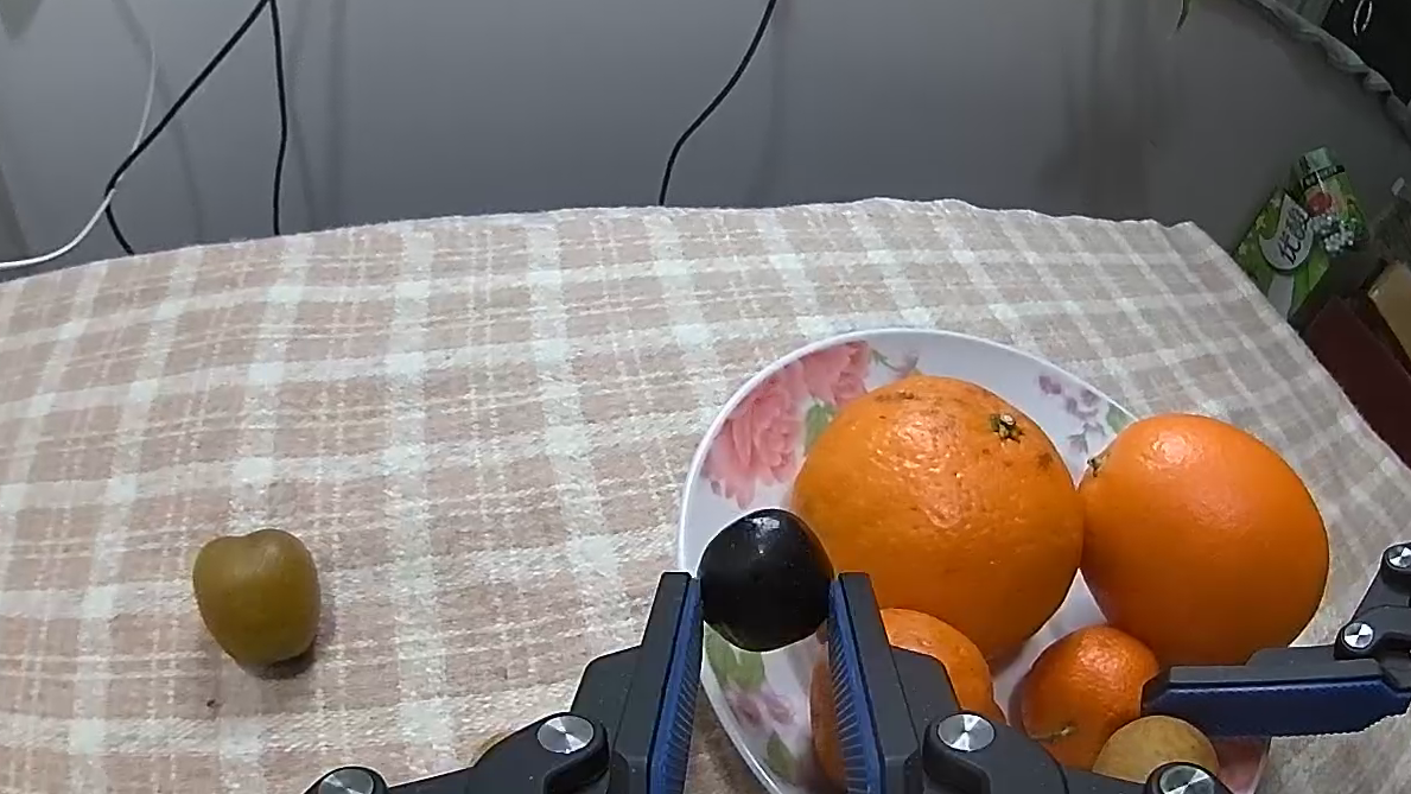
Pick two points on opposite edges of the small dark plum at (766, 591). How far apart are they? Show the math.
Physical size ~ 2.3 cm
Opposite edges: (732, 522), (792, 643)
Size in the image = sqrt((792 - 732)**2 + (643 - 522)**2) = 135 px
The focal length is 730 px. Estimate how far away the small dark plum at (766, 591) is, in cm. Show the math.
Depth = focal length * physical size / size in the image = 730 * 2.3 / 135 = 12.4 cm
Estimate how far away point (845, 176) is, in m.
0.515
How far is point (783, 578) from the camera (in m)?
0.117
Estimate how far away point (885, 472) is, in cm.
15.4
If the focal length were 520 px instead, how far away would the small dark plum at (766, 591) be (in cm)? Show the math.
Depth = focal length * physical size / size in the image = 520 * 2.3 / 135 = 8.9 cm
